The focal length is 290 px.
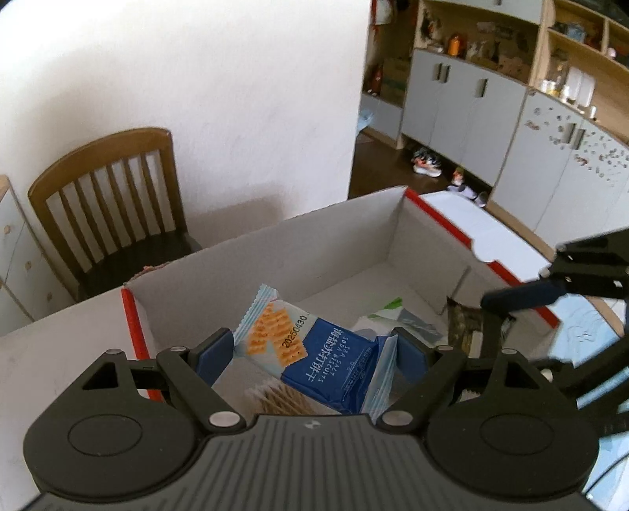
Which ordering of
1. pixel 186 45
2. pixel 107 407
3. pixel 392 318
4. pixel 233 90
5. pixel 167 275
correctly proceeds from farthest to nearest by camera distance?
pixel 233 90, pixel 186 45, pixel 392 318, pixel 167 275, pixel 107 407

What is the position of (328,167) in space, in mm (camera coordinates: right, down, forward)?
(74, -402, 1212)

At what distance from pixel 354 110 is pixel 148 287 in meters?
1.123

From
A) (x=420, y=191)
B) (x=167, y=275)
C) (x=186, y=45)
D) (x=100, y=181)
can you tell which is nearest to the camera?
(x=167, y=275)

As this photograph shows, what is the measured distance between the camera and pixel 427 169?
2.157 m

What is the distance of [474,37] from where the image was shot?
5.108 ft

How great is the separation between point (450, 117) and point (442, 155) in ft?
1.101

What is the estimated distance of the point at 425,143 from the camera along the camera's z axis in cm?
220.0

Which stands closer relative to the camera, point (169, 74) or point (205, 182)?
point (169, 74)

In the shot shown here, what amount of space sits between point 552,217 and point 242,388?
6.836 feet

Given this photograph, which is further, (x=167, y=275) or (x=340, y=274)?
(x=340, y=274)

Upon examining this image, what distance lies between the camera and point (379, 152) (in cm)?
246.1

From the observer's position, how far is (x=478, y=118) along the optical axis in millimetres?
1669

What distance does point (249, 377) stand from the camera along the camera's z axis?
0.253m

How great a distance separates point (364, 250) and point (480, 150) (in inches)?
79.71

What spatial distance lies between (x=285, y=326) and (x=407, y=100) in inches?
101.05

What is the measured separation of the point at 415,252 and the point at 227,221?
928 millimetres

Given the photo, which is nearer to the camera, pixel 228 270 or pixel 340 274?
pixel 228 270

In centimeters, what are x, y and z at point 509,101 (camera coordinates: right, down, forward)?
(130.9, -105.5, 140.0)

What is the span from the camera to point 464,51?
1667 mm

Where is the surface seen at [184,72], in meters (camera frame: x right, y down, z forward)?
(-0.363, -0.542, 0.661)

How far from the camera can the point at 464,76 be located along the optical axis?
1.590 m

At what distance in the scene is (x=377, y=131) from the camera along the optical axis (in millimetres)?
2625
